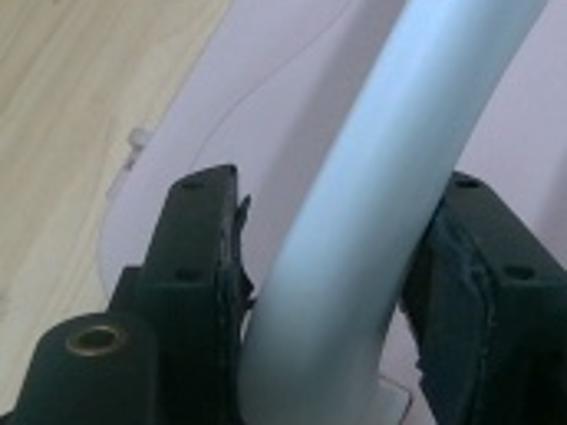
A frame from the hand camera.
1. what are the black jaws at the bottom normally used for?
They're used to grip and hold objects.
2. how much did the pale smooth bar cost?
can't tell from the photo
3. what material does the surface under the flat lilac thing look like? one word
wood
4. What is the distance between the camera and pixel (41, 31)? Roughly is fine. Don't use digits.
three hundred fifty-nine millimetres
